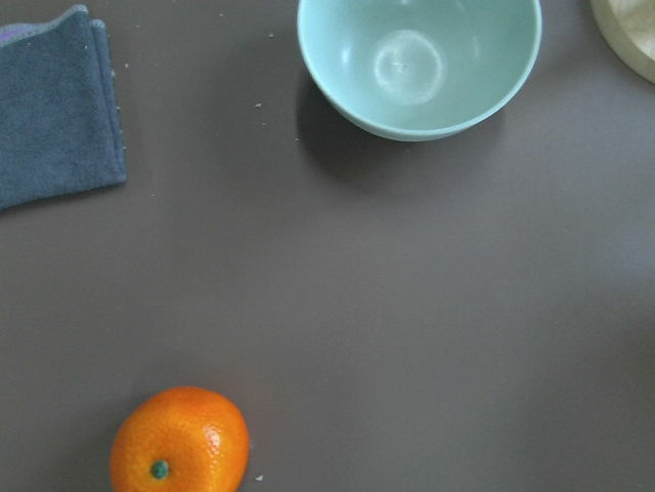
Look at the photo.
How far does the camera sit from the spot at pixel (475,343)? 294 mm
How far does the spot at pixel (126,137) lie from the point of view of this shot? 321 mm
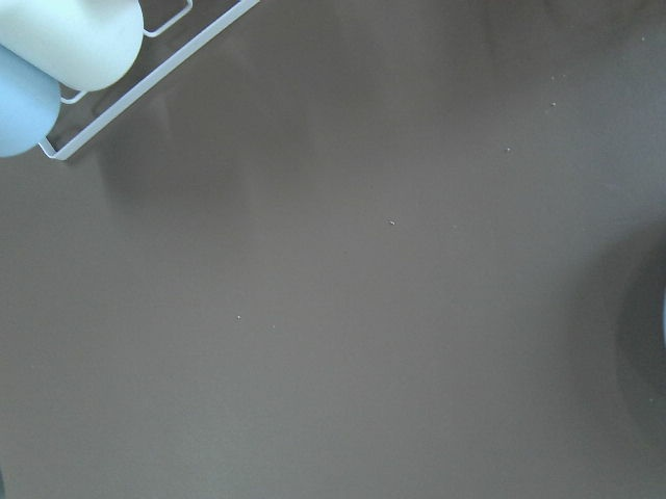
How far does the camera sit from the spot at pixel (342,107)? 375 mm
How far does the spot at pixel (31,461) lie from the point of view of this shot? 423 mm
